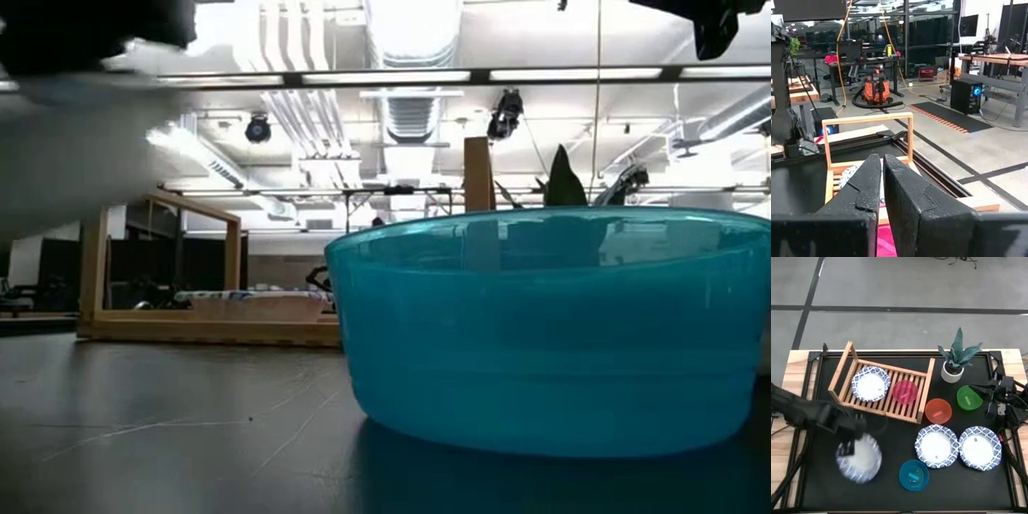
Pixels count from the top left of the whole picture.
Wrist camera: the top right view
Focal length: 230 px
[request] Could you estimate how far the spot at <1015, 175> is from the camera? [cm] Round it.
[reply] 212 cm
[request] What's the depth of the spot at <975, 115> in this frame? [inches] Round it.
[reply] 139 in
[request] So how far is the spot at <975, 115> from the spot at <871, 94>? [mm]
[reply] 1558 mm
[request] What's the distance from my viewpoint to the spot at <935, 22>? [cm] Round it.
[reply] 500 cm
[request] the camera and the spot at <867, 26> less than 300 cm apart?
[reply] no
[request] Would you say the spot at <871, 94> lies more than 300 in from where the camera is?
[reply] no
